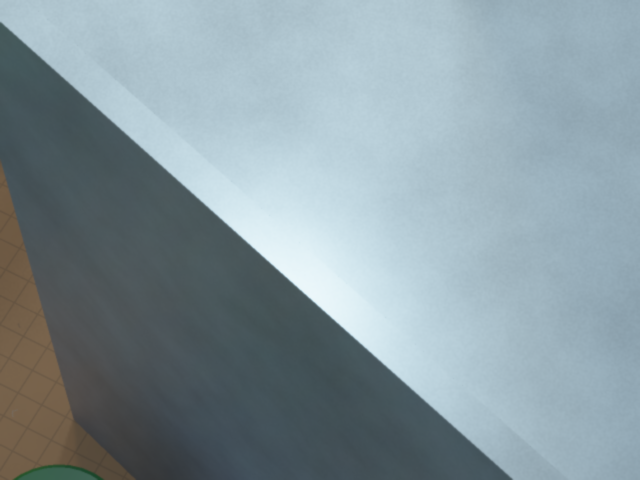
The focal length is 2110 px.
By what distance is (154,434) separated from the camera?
2.868 ft

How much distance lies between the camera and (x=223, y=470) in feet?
2.71

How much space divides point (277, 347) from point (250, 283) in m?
0.03

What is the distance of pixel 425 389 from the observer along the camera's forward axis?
0.59 meters

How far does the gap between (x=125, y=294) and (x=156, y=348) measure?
0.03 m

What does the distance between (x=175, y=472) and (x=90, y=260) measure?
163mm

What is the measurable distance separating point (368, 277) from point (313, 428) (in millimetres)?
100

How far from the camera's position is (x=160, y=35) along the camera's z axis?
64.4cm

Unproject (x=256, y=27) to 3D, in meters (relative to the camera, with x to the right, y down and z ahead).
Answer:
(-0.019, -0.065, 0.645)

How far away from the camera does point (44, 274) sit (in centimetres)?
82.7

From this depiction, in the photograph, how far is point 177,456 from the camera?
34.25 inches

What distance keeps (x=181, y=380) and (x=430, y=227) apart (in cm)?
19.3

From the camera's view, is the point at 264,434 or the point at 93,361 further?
the point at 93,361

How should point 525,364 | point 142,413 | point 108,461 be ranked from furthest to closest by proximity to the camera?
point 108,461
point 142,413
point 525,364

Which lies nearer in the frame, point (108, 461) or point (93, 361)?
point (93, 361)

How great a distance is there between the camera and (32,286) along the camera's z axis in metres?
1.01

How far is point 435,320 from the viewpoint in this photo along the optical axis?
60.1cm

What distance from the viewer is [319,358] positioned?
63.5 cm

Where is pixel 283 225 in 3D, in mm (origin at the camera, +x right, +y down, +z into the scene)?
(-11, -4, 614)

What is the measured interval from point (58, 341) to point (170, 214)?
255 millimetres

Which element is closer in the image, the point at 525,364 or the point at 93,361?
the point at 525,364

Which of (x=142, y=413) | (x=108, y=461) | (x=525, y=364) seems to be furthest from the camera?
(x=108, y=461)

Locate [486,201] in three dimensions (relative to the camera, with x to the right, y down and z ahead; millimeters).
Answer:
(49, -11, 618)
